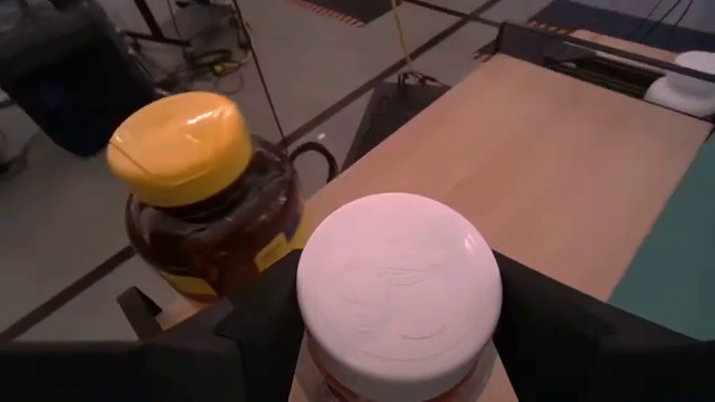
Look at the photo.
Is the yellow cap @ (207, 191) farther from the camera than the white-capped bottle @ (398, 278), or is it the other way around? the yellow cap
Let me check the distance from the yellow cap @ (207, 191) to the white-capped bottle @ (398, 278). 81 mm
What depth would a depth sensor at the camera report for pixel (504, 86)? 342 mm
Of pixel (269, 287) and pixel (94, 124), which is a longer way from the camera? pixel (94, 124)
